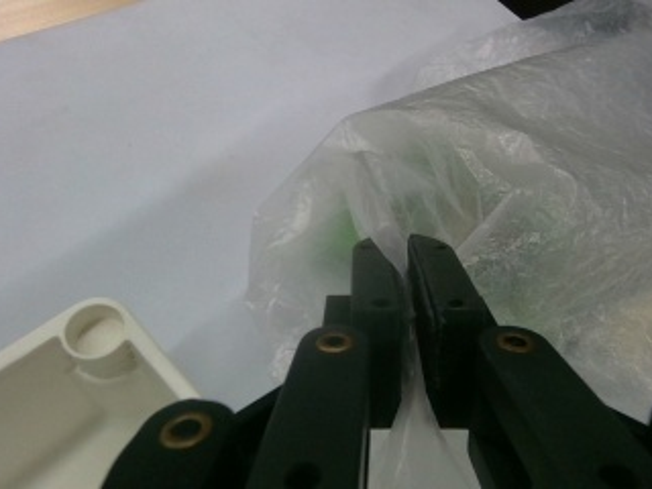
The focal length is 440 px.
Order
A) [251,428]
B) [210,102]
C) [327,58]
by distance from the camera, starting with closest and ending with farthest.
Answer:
[251,428] < [210,102] < [327,58]

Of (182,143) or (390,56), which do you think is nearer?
(182,143)

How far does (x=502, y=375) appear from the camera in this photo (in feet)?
0.20

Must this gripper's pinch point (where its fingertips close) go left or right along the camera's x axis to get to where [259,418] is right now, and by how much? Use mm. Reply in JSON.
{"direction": "left", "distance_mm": 27}

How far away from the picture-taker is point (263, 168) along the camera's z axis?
0.28 metres

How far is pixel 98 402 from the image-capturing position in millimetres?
177

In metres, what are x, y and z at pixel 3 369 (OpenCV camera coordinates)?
(-0.087, 0.034, 0.125)

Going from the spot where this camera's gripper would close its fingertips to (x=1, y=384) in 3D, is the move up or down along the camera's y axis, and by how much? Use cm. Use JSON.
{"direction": "down", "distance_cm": 3.1}

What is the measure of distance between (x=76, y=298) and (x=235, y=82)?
0.17 m

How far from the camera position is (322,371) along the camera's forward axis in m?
0.07

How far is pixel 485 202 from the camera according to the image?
0.527 ft

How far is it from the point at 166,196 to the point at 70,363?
0.12m

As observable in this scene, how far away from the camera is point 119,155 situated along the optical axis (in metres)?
0.26

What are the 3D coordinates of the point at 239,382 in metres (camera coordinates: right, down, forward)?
(-0.041, 0.066, 0.215)

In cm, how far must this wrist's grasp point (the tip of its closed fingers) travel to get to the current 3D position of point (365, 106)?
23.9

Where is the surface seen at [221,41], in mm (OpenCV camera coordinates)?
(-74, -144, 319)

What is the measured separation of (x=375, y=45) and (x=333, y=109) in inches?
3.49

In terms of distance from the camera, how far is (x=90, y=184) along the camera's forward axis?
245 mm

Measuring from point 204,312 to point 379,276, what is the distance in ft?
0.51

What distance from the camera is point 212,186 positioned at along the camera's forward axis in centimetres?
26.2

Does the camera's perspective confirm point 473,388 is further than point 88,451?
No

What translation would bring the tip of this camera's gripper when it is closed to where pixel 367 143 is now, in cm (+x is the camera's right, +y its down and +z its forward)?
(-0.2, -4.5, 4.9)

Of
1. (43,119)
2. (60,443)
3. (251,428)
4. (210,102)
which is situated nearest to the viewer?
(251,428)

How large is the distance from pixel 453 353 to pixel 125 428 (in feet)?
0.56

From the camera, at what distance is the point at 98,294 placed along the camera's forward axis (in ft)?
0.72

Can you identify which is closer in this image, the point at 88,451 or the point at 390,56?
the point at 88,451

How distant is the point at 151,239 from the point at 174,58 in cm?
13.7
